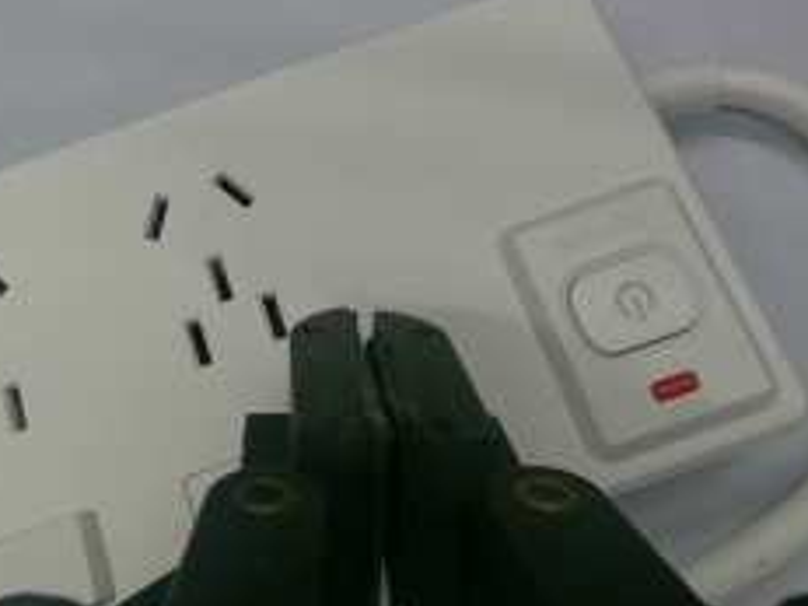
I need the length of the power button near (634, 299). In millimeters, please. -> 18
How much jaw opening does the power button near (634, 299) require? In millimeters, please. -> 12
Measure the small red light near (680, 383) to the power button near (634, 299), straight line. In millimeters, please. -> 14
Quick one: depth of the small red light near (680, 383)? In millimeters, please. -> 109
